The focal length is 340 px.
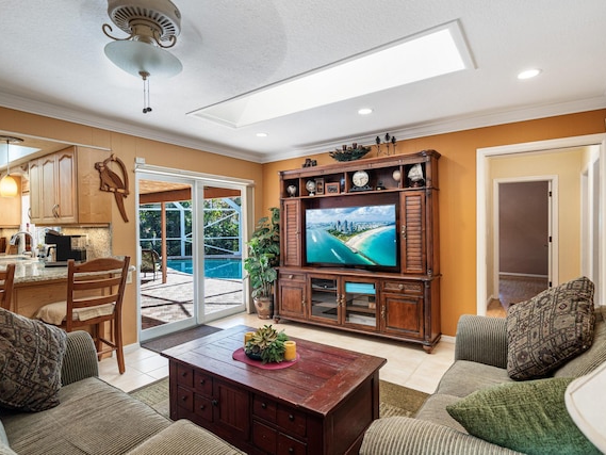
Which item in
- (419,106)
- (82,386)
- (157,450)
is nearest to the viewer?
(157,450)

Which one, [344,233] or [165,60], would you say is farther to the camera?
[344,233]

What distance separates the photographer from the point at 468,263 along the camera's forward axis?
3.59 m

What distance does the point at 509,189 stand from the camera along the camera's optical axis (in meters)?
8.10

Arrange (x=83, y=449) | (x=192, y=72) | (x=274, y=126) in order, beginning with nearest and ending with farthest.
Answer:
(x=83, y=449) → (x=192, y=72) → (x=274, y=126)

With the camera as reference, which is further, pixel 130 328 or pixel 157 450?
pixel 130 328

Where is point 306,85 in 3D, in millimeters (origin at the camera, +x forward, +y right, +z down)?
(3228, 31, -1364)

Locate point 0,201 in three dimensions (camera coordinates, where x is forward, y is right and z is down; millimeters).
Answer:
(5031, -4530, -384)

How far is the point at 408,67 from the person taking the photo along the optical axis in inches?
104

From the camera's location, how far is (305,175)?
437 cm

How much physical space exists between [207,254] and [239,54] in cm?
295

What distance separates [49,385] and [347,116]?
3.10 metres

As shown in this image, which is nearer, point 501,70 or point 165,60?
point 165,60

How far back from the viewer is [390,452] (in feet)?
3.15

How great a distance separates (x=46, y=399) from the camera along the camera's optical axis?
1512 mm

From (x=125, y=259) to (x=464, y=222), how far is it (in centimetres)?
339

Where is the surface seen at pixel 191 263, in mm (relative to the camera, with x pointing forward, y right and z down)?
(4417, -1471, 476)

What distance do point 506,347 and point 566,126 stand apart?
2337 millimetres

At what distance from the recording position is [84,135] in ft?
10.7

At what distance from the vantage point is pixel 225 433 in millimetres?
1904

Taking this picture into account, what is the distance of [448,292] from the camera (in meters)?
3.72

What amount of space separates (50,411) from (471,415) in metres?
1.71

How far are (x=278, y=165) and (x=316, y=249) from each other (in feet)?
5.04
